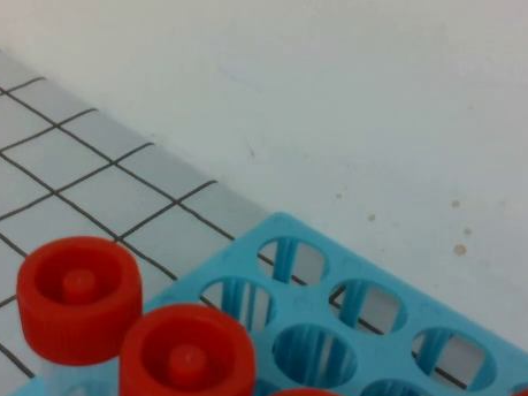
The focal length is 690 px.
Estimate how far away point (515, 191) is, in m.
0.246
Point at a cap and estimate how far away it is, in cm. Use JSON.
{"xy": [79, 299], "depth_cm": 15.8}
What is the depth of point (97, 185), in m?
0.346
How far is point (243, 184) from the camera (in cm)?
33.8
